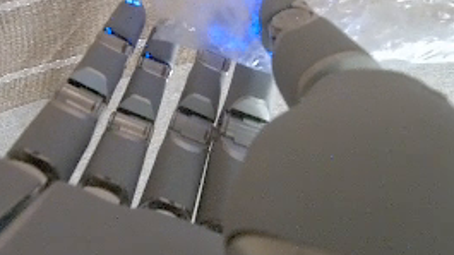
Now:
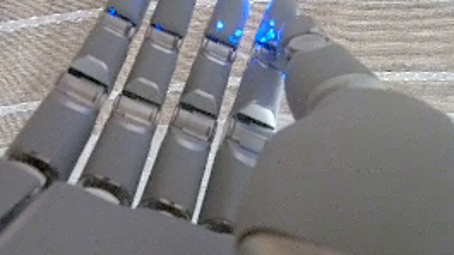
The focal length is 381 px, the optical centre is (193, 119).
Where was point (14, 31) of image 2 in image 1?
[11, 10]
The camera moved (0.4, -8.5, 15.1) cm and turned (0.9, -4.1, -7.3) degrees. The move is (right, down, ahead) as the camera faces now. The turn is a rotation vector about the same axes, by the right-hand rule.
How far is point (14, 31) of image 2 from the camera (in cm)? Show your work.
Same point in image 1: (11, 10)
Lens distortion: small, but non-square pixels can throw off triangulation
Depth ≈ 51.9 cm
